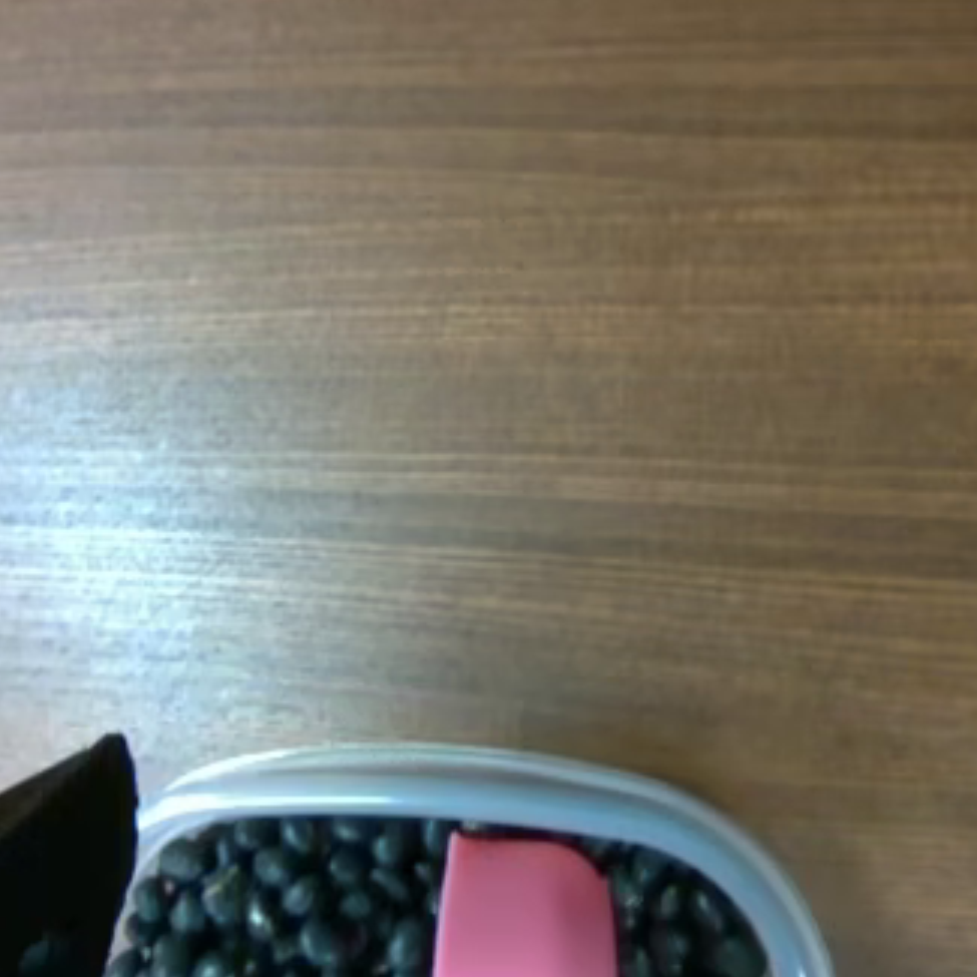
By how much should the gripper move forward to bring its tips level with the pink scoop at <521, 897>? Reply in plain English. Depth-wise, along the approach, the pink scoop at <521, 897> lies in front of the fingers by 2.8 inches.
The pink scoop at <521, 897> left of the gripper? yes
